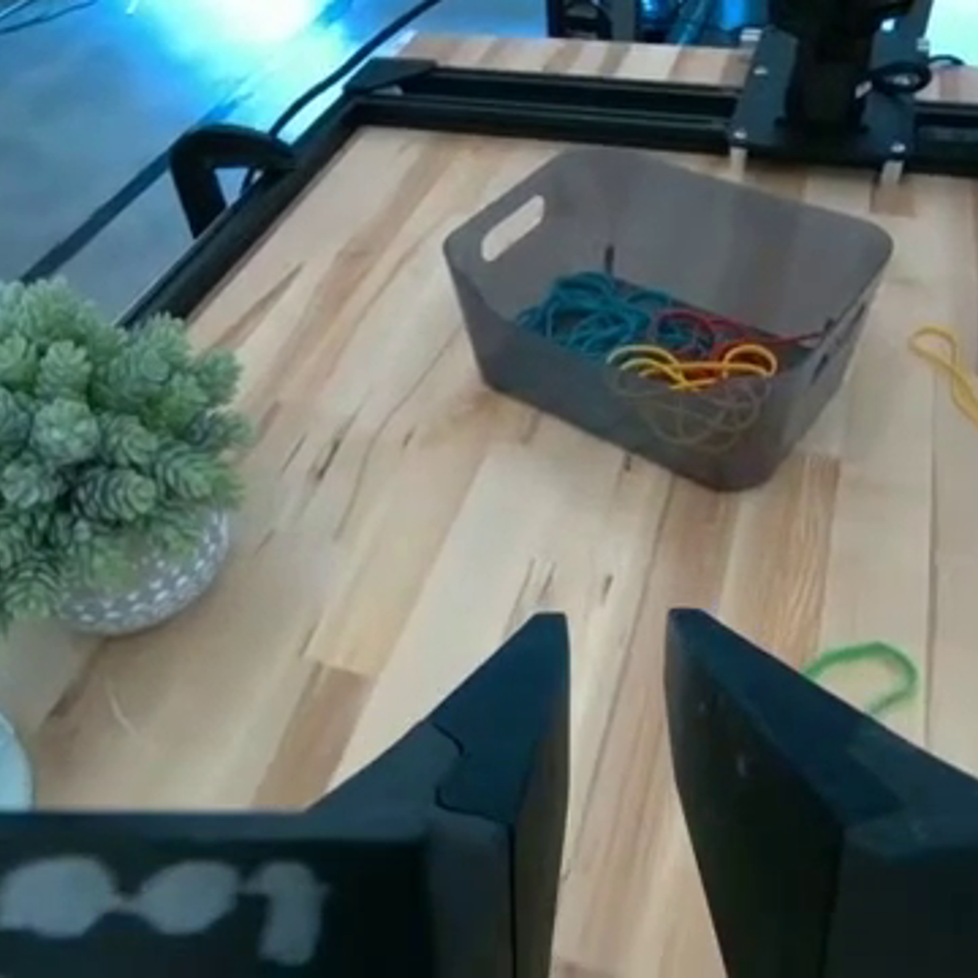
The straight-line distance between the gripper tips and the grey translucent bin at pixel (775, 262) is 41.5 cm.
